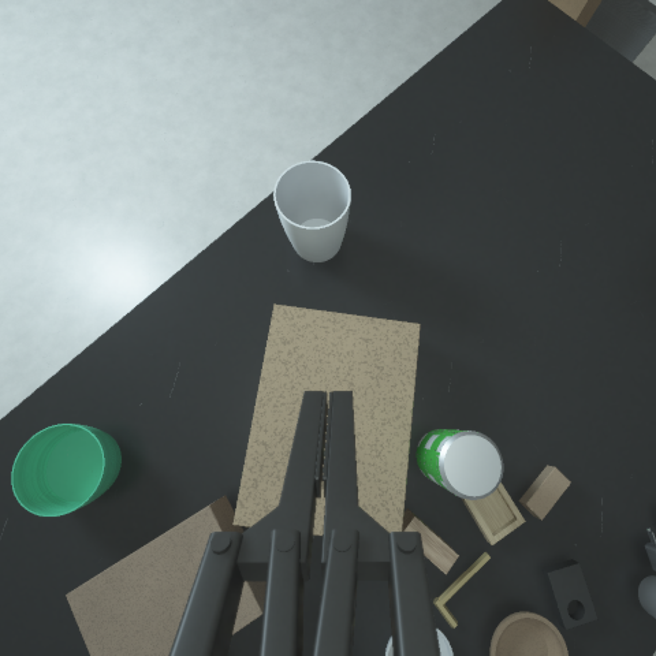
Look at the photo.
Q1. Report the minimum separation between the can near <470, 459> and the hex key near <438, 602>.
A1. 9 centimetres

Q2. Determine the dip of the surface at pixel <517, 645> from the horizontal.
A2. 0 degrees

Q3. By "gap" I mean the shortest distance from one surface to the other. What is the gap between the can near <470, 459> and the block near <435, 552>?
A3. 4 centimetres

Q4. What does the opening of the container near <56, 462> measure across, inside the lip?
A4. 9 centimetres

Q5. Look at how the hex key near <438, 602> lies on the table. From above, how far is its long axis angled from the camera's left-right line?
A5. 38 degrees

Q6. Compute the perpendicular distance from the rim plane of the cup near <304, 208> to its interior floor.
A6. 11 centimetres

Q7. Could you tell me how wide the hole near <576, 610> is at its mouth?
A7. 2 centimetres

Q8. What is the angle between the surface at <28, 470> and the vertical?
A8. 6 degrees

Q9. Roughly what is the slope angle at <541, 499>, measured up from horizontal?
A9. 1 degree

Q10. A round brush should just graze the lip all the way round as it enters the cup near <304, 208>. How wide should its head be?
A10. 9 centimetres

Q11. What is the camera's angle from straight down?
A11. 14 degrees

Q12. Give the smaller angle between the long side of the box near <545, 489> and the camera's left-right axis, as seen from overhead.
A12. 44 degrees

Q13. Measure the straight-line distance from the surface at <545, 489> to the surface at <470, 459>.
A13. 17 centimetres

